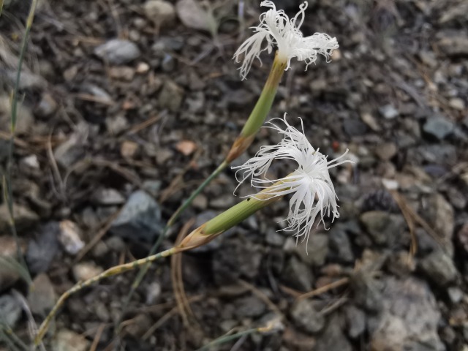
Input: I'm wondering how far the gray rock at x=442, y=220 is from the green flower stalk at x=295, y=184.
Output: I get 15.0 cm.
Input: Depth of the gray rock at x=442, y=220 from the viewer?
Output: That's 30.2 cm.
